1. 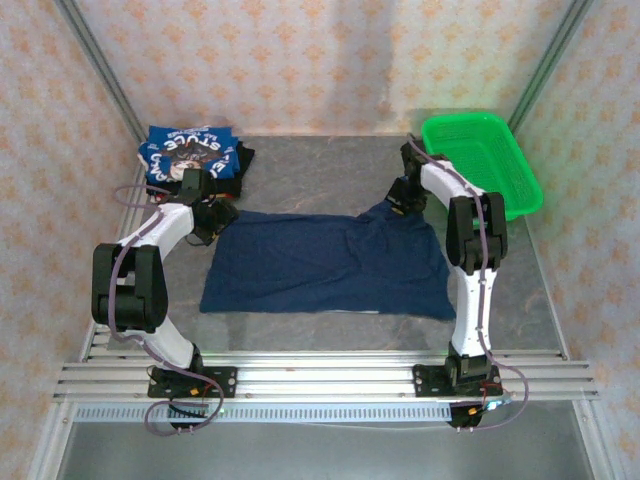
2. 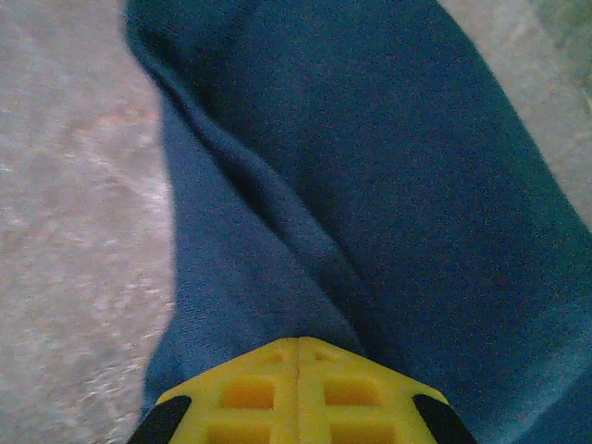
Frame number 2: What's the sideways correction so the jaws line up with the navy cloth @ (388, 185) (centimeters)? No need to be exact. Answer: right by 2 cm
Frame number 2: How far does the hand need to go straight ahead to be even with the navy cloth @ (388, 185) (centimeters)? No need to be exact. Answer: 1 cm
